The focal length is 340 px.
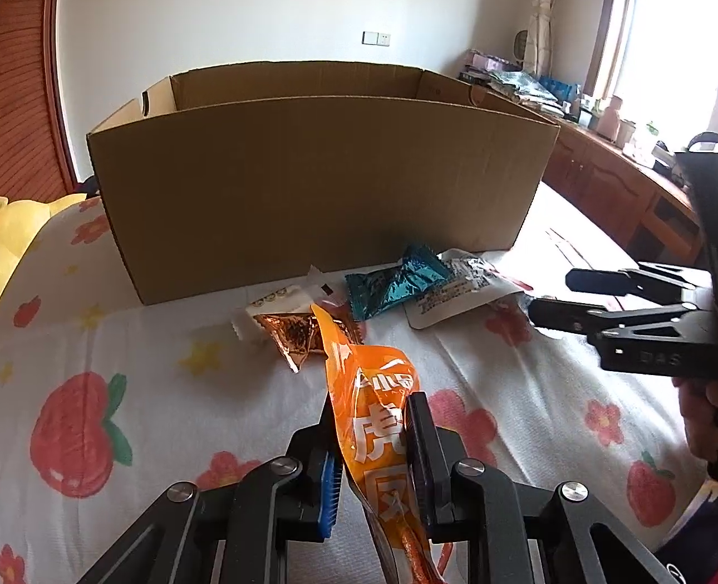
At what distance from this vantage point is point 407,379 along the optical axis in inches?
4.28

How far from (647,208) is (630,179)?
126mm

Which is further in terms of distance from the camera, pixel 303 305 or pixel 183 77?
pixel 183 77

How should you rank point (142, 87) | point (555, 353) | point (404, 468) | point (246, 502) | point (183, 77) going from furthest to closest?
point (142, 87) → point (183, 77) → point (555, 353) → point (404, 468) → point (246, 502)

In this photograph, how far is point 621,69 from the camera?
1.081 m

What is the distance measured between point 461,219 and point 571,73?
6.214ft

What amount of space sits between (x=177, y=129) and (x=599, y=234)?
405 millimetres

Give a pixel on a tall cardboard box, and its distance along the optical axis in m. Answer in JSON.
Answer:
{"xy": [318, 185], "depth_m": 0.161}

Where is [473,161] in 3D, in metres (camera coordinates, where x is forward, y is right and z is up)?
(0.178, 0.064, 0.075)

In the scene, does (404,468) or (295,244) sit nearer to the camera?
(404,468)

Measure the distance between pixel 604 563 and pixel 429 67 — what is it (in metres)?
2.172

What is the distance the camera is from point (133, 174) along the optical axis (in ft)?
0.396

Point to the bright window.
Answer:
(713, 63)

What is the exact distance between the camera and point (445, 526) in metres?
0.058

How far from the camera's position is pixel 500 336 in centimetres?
19.4

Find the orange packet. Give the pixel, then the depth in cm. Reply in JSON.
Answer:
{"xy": [373, 414], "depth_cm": 9.5}

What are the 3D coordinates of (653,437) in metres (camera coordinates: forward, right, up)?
(0.141, 0.184, -0.089)

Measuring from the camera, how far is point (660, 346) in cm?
11.2

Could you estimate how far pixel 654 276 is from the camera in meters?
0.172

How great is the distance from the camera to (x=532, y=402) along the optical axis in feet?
0.530
